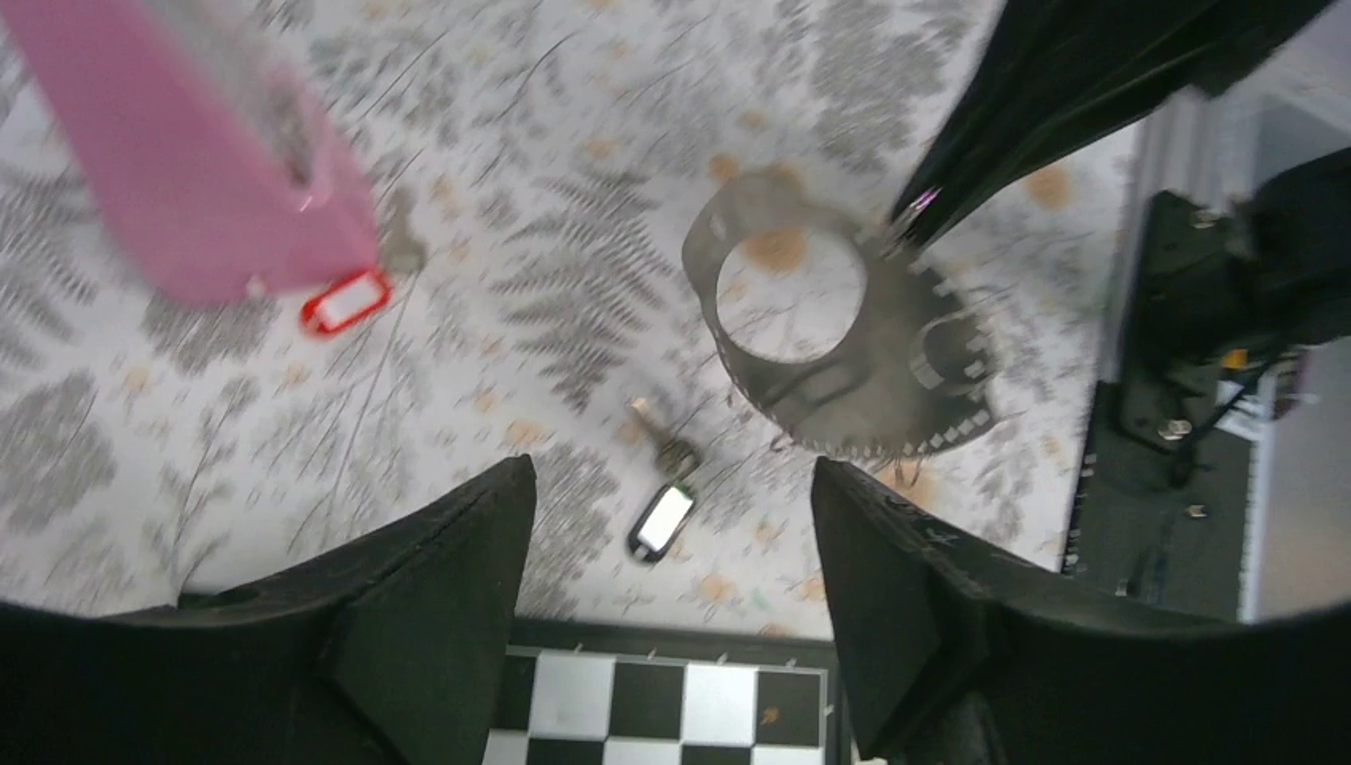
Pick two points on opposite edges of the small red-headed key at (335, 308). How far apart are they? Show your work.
Actual size ≈ 5.0 cm
Opposite edges: (301, 328), (388, 280)
Size in pixels = √((388 - 301)² + (328 - 280)²) = 99 px
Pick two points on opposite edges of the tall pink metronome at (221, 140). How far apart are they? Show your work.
Actual size ≈ 10.3 cm
Opposite edges: (97, 204), (309, 96)
Size in pixels = √((309 - 97)² + (204 - 96)²) = 238 px
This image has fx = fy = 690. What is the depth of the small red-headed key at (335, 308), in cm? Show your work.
Depth = focal length × actual size / size in pixels = 690 × 5.0 / 99 = 34.8 cm
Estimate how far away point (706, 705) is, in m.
0.329
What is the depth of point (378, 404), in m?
0.356
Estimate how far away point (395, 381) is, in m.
0.361
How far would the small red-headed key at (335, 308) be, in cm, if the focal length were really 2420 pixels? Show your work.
Depth = focal length × actual size / size in pixels = 2420 × 5.0 / 99 = 122.2 cm
